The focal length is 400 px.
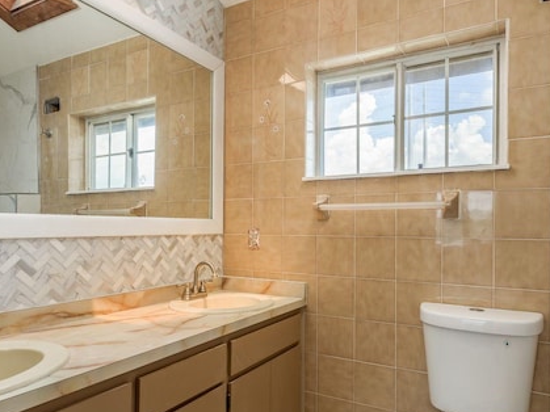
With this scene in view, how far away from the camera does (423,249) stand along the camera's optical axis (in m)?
1.71

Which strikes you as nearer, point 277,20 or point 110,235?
point 110,235

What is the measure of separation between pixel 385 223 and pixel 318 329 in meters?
0.64

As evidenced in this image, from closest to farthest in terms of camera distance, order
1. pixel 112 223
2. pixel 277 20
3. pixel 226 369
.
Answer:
pixel 226 369, pixel 112 223, pixel 277 20

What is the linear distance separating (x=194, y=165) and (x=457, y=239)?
1357 millimetres

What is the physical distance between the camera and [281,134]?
2.12 meters

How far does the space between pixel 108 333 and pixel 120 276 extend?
443 millimetres

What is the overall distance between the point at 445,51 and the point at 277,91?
85 centimetres

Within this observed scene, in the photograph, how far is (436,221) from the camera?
169 centimetres

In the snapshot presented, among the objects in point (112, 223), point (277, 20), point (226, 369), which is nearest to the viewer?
point (226, 369)

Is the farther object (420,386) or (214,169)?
(214,169)

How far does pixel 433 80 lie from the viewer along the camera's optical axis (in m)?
1.87

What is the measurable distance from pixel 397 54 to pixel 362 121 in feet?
1.14

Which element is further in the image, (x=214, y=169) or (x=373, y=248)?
(x=214, y=169)

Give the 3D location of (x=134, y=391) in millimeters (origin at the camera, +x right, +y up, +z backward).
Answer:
(-397, -531, -1132)

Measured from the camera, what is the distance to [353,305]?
1.87 meters

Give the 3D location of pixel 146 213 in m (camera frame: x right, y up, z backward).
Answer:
(-0.60, -0.04, -1.91)

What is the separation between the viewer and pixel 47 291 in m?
1.51

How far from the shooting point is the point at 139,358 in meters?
1.13

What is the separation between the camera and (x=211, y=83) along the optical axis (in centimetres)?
228

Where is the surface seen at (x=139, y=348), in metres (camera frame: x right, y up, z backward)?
(-0.39, -0.42, -1.17)

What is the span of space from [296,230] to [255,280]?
359mm

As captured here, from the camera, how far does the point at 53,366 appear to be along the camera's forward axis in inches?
39.0
